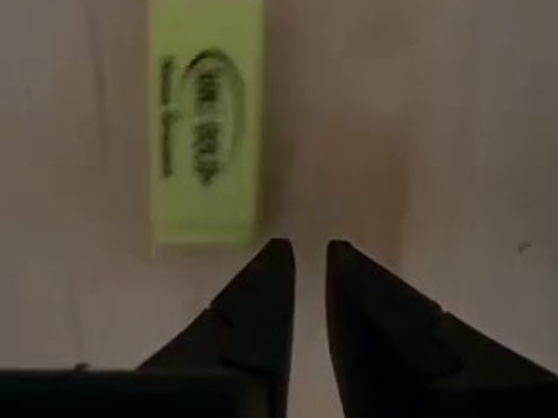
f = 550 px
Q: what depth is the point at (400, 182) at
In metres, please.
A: The camera is 0.123 m from the point at (400, 182).
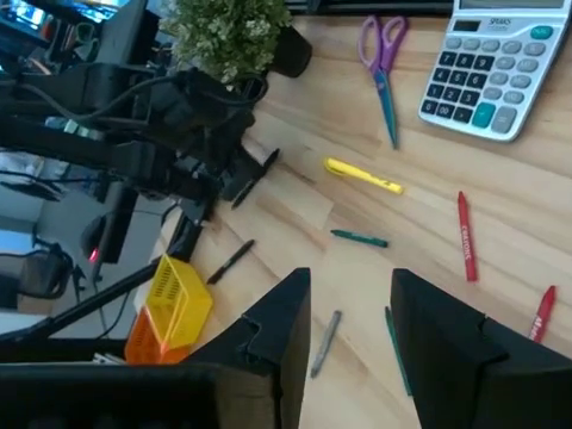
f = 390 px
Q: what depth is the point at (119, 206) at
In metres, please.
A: The camera is 1.063 m from the point at (119, 206).
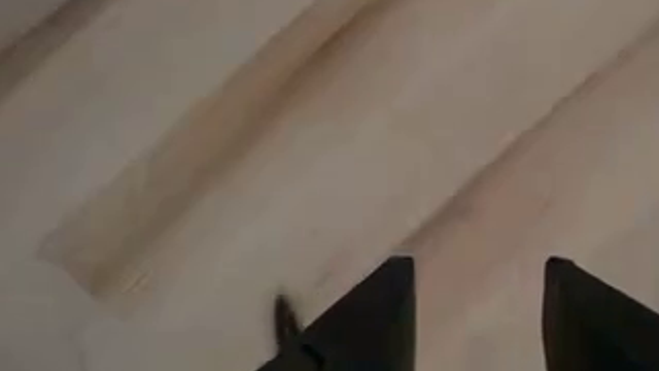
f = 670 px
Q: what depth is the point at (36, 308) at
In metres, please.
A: The camera is 0.265 m from the point at (36, 308).
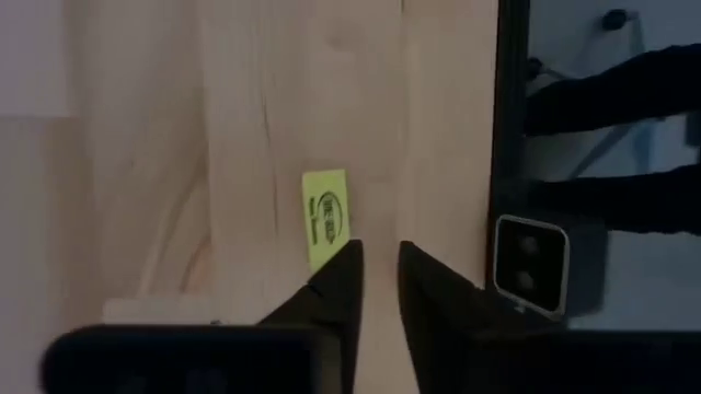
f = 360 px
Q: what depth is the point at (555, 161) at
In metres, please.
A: The camera is 1.169 m from the point at (555, 161).
